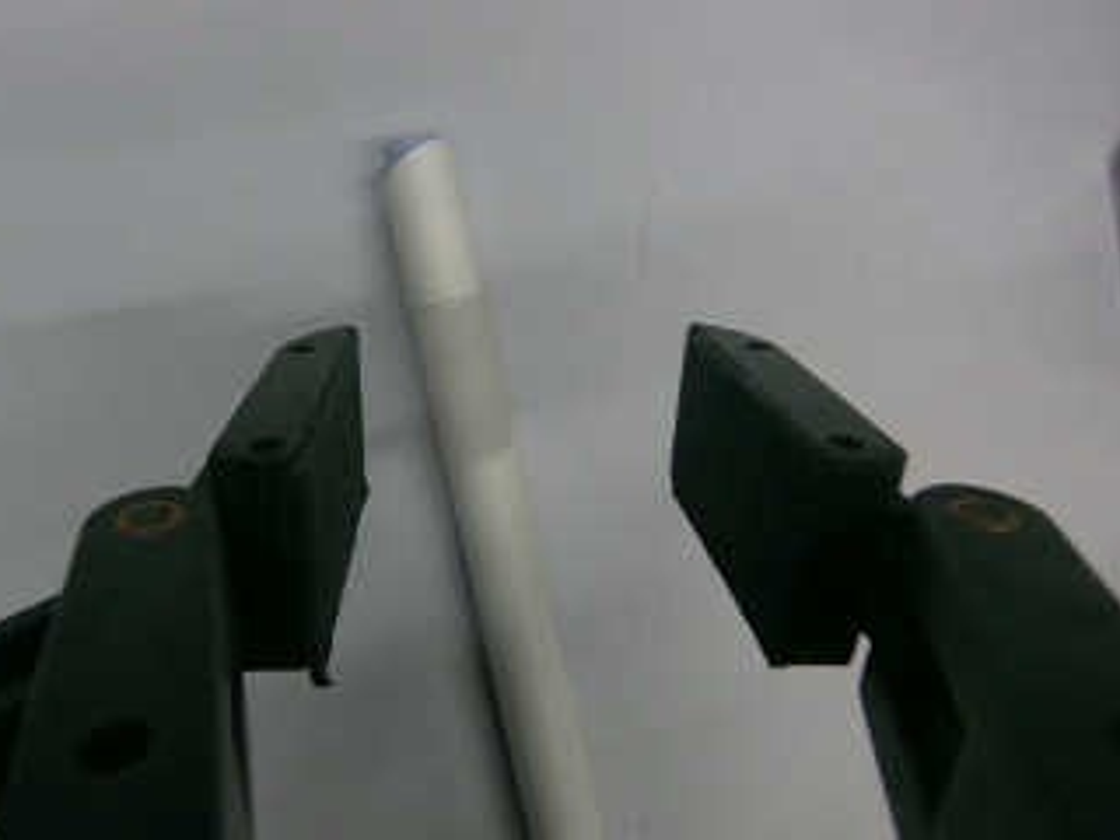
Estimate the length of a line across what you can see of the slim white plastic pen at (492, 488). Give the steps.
True size ~ 1.3 cm
Edges: (451, 498), (522, 482)
Size in the image = sqrt((522 - 451)**2 + (498 - 482)**2) = 73 px
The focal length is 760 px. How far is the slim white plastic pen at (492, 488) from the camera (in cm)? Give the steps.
Distance from the camera = focal length * true size / size in the image = 760 * 1.3 / 73 = 13.5 cm
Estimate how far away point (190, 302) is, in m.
0.129
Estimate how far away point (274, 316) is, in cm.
13.2
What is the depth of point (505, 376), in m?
0.141
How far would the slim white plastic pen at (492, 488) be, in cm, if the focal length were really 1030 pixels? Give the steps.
Distance from the camera = focal length * true size / size in the image = 1030 * 1.3 / 73 = 18.3 cm
